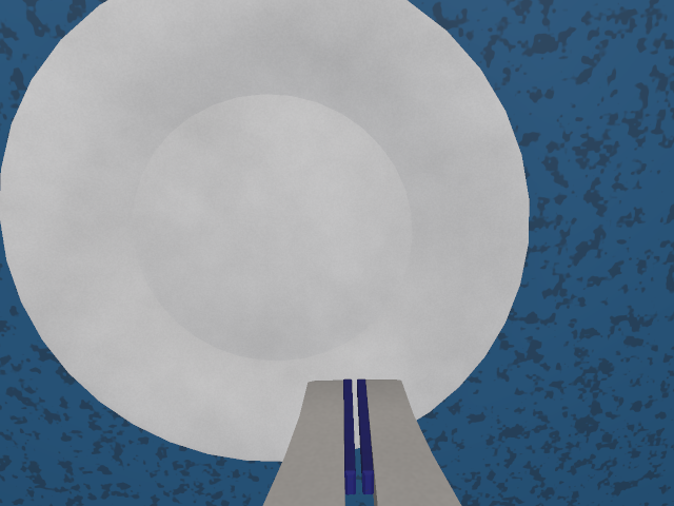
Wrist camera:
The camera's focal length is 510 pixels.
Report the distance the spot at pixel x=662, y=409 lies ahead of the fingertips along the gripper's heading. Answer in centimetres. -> Estimated 14.8 cm.
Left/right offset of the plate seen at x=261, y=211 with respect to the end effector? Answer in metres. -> 0.037 m left or so.
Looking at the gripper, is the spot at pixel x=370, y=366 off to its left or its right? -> Confirmed: right.
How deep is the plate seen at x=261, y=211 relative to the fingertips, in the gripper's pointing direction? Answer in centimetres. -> Around 13.4 cm to go.
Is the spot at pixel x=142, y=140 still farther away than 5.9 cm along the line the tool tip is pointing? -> yes
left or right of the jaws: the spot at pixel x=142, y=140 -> The spot at pixel x=142, y=140? left.
